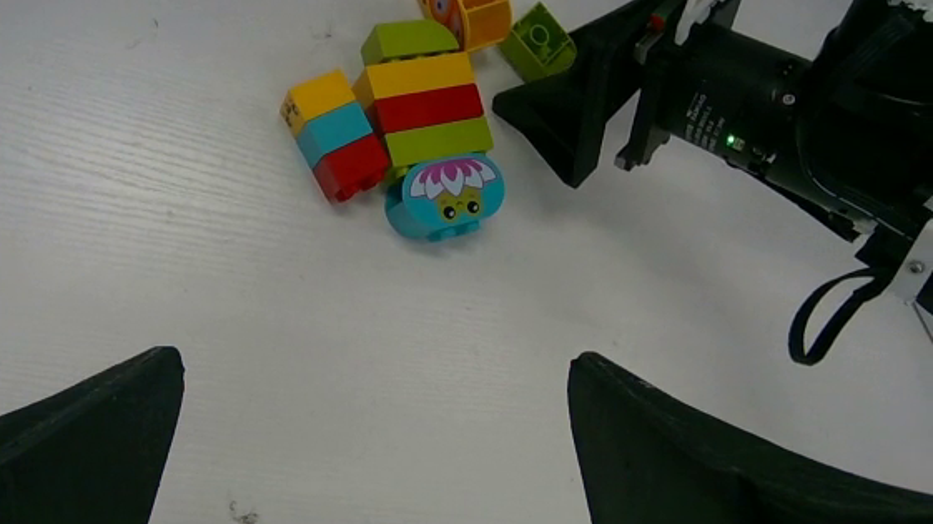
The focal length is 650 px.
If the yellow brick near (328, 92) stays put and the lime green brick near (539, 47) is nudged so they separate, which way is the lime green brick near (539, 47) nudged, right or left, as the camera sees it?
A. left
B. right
B.
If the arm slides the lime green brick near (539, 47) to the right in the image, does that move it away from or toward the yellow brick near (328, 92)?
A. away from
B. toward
A.
